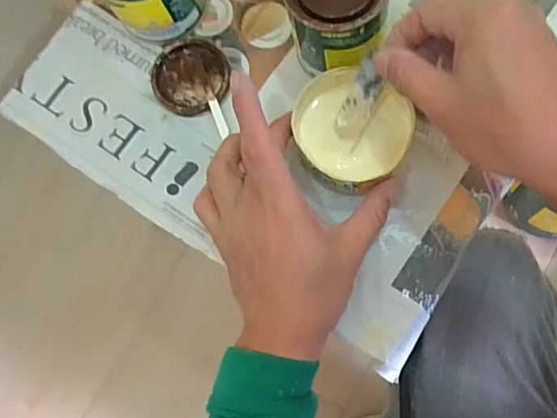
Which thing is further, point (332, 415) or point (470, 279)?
point (332, 415)

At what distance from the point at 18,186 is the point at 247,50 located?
693 mm

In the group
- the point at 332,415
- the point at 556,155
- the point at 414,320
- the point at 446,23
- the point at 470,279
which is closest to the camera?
the point at 556,155

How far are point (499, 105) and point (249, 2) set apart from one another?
0.257m

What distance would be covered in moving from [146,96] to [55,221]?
0.604 meters

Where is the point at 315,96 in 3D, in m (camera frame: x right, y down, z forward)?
(0.028, -0.078, 0.358)

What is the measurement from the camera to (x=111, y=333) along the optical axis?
92.4 centimetres

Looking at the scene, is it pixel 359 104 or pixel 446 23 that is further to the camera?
pixel 359 104

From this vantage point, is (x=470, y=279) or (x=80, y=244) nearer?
(x=470, y=279)

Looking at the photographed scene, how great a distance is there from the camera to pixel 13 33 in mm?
933

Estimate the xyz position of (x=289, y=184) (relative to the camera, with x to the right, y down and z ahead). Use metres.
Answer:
(0.009, -0.015, 0.318)

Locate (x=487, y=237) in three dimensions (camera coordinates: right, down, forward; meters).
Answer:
(0.221, 0.030, 0.498)

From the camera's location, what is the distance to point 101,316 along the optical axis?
3.044ft

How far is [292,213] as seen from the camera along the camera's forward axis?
1.036ft

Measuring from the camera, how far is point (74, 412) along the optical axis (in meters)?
0.915

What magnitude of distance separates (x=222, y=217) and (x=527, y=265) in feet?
1.079

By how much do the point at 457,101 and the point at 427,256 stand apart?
0.131 metres

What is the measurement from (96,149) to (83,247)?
0.544 m

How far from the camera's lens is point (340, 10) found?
1.096 feet

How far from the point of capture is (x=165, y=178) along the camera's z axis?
16.04 inches

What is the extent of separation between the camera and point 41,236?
0.972 meters

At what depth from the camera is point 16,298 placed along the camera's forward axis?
3.217 feet

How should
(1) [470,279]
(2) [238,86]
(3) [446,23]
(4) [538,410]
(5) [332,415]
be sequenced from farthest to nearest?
(5) [332,415] > (1) [470,279] > (4) [538,410] > (2) [238,86] > (3) [446,23]
